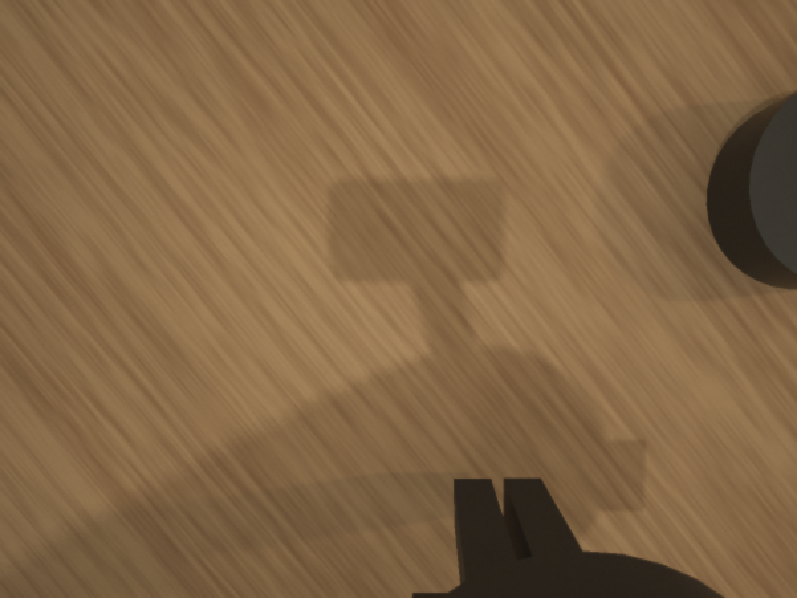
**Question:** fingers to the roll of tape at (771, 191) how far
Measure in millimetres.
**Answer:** Close to 121 millimeters.

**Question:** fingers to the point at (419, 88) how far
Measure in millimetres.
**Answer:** Close to 137 millimeters.

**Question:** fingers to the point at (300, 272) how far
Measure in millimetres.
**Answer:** Close to 100 millimeters.

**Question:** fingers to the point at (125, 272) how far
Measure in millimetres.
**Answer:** Close to 149 millimeters.

